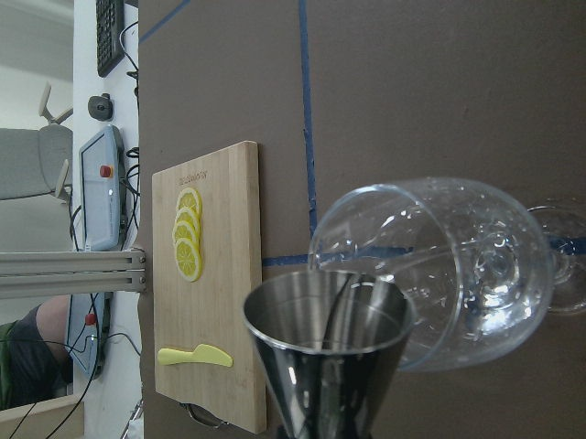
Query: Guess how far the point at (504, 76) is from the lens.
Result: 12.0 in
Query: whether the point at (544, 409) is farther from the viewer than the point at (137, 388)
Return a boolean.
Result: false
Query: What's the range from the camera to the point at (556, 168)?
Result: 11.1 in
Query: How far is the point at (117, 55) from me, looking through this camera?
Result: 41.9 in
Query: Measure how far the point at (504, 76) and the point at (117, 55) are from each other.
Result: 39.9 in
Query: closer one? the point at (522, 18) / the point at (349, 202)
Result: the point at (349, 202)
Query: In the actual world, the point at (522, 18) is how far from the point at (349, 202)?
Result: 9.5 in
